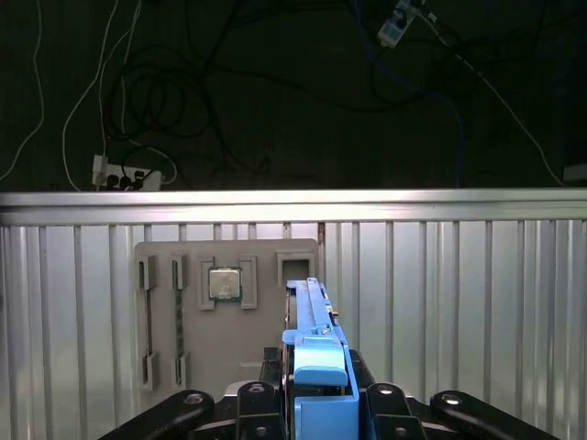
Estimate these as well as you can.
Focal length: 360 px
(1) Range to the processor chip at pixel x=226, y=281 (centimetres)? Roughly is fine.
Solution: 40 cm
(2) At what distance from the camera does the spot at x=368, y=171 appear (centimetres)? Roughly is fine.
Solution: 127 cm
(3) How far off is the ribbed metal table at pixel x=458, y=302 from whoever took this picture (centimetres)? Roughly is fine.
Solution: 43 cm
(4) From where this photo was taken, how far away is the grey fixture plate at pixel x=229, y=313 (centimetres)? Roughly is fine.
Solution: 41 cm
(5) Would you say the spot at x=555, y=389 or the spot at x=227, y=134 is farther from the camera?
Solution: The spot at x=227, y=134
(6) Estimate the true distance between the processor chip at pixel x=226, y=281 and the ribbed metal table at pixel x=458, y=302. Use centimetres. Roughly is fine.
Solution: 27 cm
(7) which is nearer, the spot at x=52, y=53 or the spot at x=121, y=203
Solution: The spot at x=121, y=203
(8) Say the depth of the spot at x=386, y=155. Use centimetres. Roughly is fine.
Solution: 127 cm
